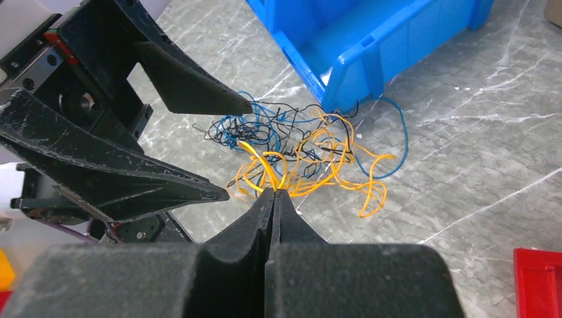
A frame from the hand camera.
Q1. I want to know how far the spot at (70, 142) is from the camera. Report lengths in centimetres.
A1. About 14.3 cm

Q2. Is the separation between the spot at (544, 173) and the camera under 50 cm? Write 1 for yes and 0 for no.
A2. 1

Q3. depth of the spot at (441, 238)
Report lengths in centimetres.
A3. About 29.6 cm

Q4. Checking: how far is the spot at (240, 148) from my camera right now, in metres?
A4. About 0.424 m

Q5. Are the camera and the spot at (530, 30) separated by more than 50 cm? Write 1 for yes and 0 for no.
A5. 0

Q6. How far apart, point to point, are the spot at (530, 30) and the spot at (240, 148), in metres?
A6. About 0.376 m

